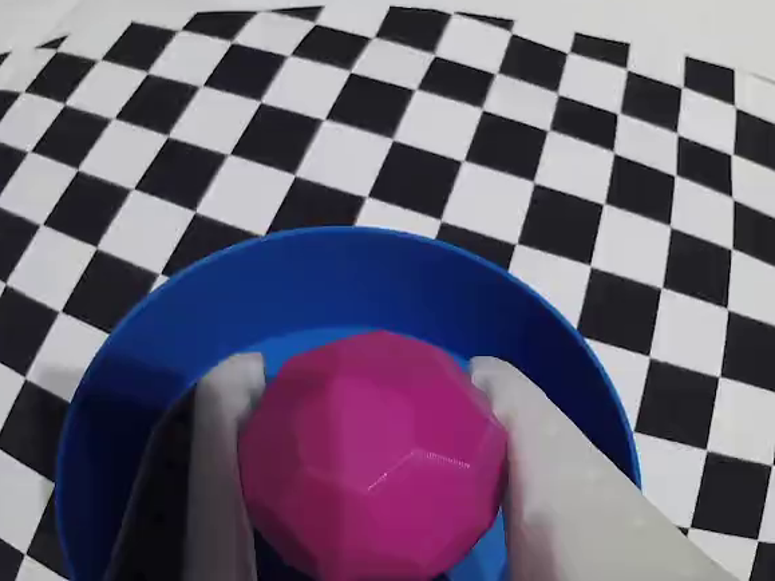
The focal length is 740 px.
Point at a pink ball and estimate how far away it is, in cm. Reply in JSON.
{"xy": [372, 467], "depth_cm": 8.1}
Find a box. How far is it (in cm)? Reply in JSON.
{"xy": [347, 275], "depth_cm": 15.3}
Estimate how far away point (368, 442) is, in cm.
8.3
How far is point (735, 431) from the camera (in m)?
0.16
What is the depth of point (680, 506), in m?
0.15
